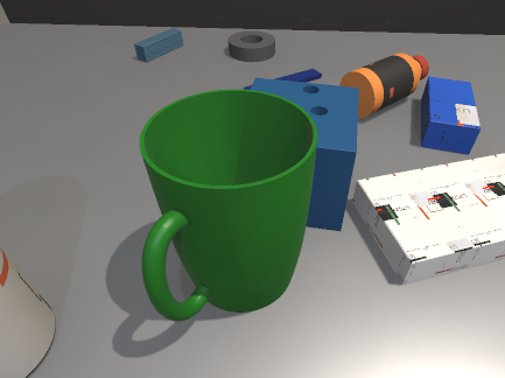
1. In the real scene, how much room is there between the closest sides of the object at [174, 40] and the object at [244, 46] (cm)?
Roughly 7.2 cm
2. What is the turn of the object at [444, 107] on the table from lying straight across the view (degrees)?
Roughly 71°
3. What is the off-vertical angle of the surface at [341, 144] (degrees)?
Roughly 88°
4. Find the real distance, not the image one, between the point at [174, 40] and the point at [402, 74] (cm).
Roughly 33.1 cm
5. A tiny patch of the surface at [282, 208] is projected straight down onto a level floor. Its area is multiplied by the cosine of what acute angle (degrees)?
Roughly 89°
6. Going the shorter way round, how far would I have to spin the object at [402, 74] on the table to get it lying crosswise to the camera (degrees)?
Roughly 37°
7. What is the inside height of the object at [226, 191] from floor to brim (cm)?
Roughly 10.9 cm
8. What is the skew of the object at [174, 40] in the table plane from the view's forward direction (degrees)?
Roughly 36°
